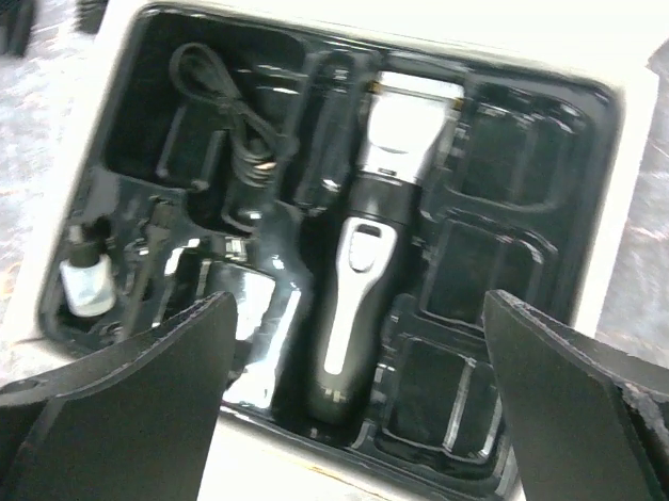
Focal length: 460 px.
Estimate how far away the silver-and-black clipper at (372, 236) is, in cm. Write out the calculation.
True span ~ 17.8 cm
Edge pixels: (315, 417), (423, 78)
Span in the image = sqrt((423 - 315)**2 + (417 - 78)**2) = 356 px
Distance = focal length * true span / span in the image = 460 * 17.8 / 356 = 23.0 cm
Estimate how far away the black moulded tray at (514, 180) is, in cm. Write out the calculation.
True span ~ 25.5 cm
Edge pixels: (89, 153), (571, 311)
Span in the image = sqrt((571 - 89)**2 + (311 - 153)**2) = 507 px
Distance = focal length * true span / span in the image = 460 * 25.5 / 507 = 23.1 cm
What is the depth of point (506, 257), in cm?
20.8
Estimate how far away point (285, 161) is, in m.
0.229
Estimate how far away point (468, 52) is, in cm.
21.9
